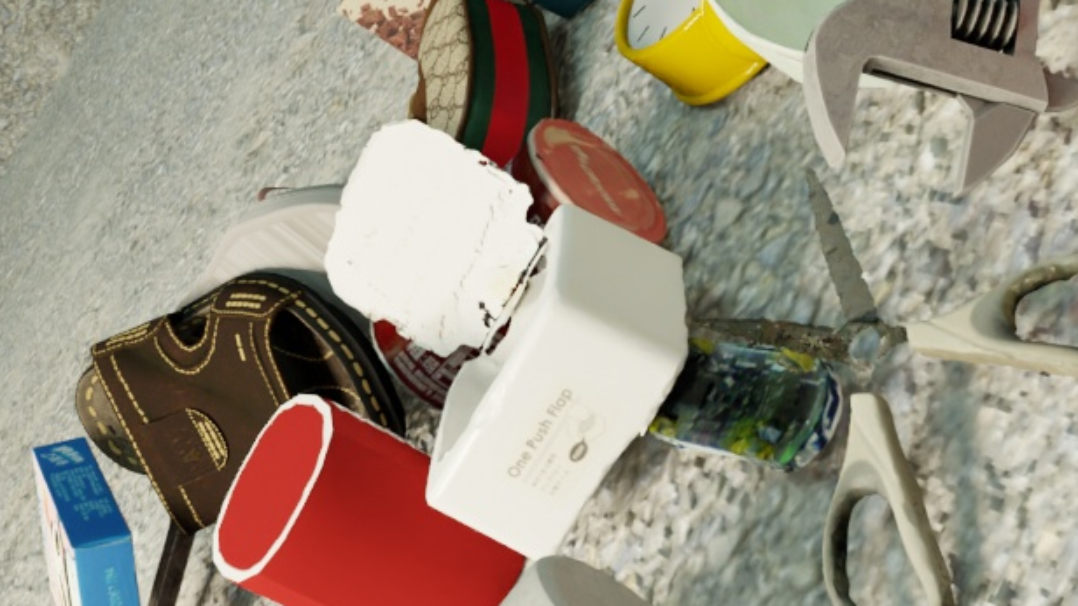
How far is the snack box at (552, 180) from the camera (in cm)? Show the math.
Edges: (376, 347), (631, 163)
Actual size across the view ≈ 13.5 cm
Size in the image = √((631 - 376)² + (347 - 163)²) = 314 px
Focal length ≈ 1610 px
Depth = focal length × actual size / size in the image = 1610 × 13.5 / 314 = 69.2 cm
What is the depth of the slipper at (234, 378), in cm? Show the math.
Edges: (104, 455), (364, 331)
Actual size across the view ≈ 14.4 cm
Size in the image = √((364 - 104)² + (455 - 331)²) = 288 px
Depth = focal length × actual size / size in the image = 1610 × 14.4 / 288 = 80.5 cm
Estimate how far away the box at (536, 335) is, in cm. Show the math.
Edges: (326, 248), (653, 421)
Actual size across the view ≈ 14.2 cm
Size in the image = √((653 - 326)² + (421 - 248)²) = 370 px
Depth = focal length × actual size / size in the image = 1610 × 14.2 / 370 = 61.8 cm
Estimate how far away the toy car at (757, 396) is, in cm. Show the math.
Edges: (675, 383), (839, 421)
Actual size across the view ≈ 5.6 cm
Size in the image = √((839 - 675)² + (421 - 383)²) = 168 px
Depth = focal length × actual size / size in the image = 1610 × 5.6 / 168 = 53.7 cm
